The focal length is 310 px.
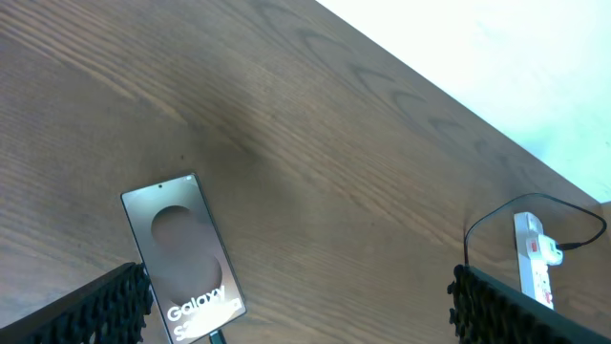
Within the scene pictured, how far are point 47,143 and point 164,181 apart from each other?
0.111 meters

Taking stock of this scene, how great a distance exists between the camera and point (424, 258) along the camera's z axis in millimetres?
485

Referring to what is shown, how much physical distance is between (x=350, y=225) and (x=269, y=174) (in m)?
0.136

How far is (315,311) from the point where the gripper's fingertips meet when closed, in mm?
308

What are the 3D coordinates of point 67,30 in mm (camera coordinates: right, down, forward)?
(-266, -158, 339)

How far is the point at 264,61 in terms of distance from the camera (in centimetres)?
45.7

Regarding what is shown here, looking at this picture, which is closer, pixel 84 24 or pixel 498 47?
pixel 84 24

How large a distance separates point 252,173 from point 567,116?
0.688 m

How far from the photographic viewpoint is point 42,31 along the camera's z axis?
12.84 inches

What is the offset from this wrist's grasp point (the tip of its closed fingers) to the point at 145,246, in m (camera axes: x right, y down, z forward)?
(-0.158, 0.038, 0.206)

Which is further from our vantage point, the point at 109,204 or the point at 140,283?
the point at 109,204

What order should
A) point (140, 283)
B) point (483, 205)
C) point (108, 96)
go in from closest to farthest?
point (140, 283), point (108, 96), point (483, 205)

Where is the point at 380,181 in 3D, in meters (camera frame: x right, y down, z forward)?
(0.115, 0.013, 0.492)

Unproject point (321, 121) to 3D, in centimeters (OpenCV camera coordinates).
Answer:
(2.1, -7.7, 47.2)

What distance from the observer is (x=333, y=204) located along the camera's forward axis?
435 millimetres

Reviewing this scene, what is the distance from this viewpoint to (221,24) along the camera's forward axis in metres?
0.441

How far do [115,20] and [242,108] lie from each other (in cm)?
17.9

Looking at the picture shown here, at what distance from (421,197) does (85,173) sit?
1.543 ft

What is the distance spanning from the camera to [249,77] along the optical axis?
0.434m

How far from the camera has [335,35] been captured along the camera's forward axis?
55.3 centimetres

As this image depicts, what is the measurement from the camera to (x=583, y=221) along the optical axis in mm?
805

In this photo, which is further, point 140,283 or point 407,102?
point 407,102

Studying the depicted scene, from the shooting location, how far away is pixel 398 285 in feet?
1.459

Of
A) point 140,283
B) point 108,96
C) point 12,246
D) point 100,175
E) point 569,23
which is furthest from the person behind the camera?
point 569,23

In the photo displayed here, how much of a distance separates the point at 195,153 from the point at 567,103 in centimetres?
72.3

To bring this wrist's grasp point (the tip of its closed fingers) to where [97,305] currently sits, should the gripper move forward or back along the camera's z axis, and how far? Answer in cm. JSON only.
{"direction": "back", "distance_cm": 2.4}

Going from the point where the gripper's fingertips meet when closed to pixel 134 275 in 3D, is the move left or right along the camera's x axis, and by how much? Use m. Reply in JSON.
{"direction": "left", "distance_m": 0.047}
